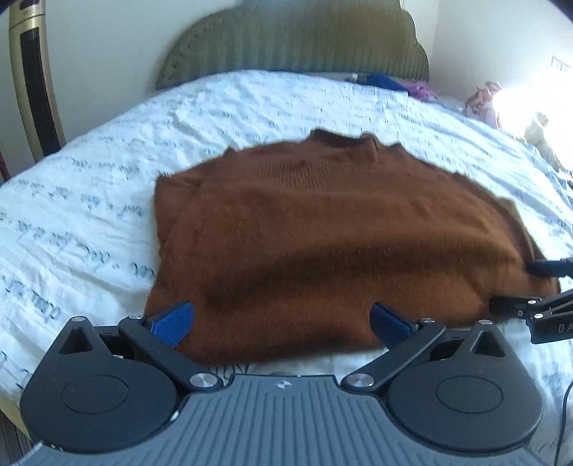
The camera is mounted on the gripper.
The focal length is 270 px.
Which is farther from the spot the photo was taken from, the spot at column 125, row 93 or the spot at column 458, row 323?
spot at column 125, row 93
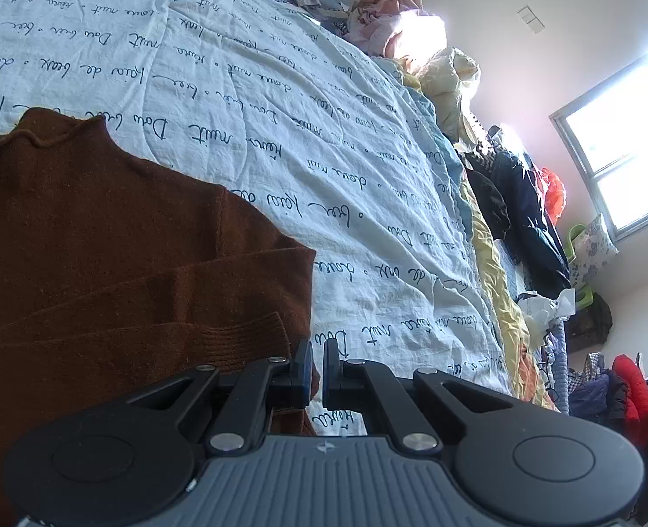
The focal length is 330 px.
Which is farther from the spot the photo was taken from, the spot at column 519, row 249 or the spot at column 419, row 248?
spot at column 519, row 249
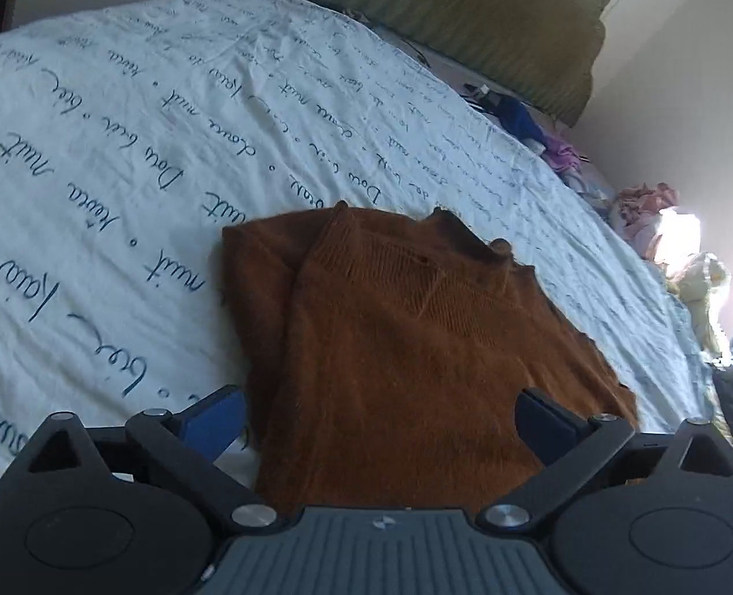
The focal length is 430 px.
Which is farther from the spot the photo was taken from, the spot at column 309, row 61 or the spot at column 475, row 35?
spot at column 475, row 35
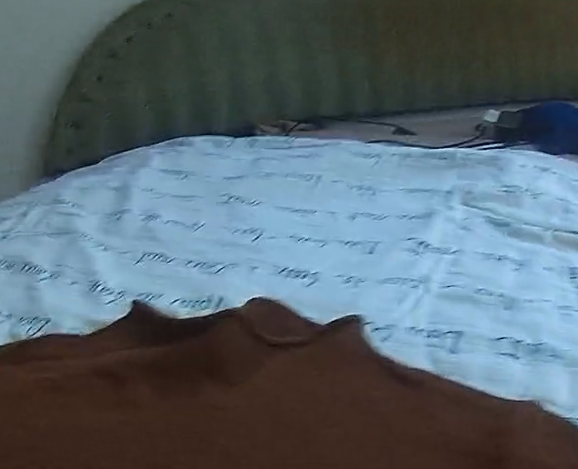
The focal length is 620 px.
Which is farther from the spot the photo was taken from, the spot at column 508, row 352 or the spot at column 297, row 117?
spot at column 297, row 117
